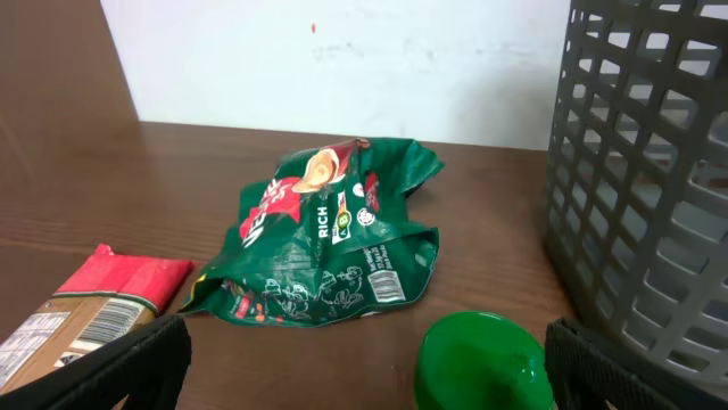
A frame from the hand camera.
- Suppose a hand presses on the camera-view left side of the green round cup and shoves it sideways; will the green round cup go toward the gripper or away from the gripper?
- Away from the gripper.
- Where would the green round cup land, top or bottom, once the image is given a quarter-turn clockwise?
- Bottom.
